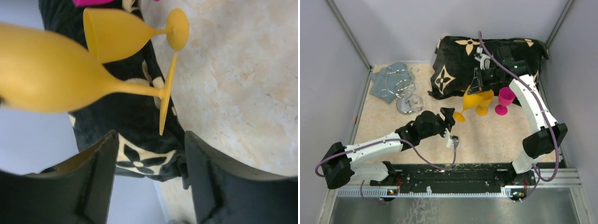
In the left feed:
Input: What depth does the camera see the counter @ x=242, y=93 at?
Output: 10.3in
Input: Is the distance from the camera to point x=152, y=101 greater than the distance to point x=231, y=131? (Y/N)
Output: Y
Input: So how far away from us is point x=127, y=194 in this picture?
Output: 25.9in
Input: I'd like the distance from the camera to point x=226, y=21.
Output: 10.0in
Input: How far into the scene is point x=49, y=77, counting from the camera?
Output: 5.9in
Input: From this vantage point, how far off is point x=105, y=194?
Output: 4.3in
